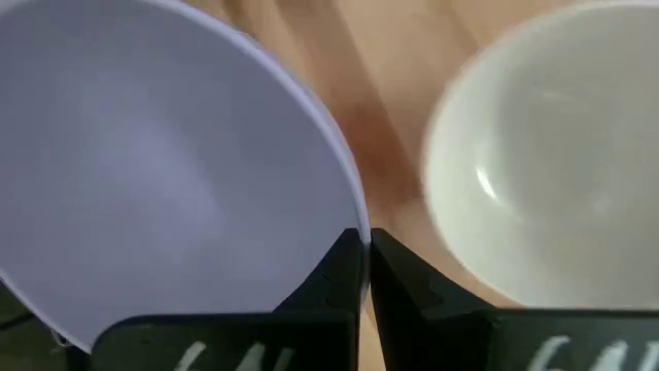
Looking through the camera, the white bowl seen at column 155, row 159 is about 5.4 in away.
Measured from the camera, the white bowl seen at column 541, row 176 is 9.0 in away.
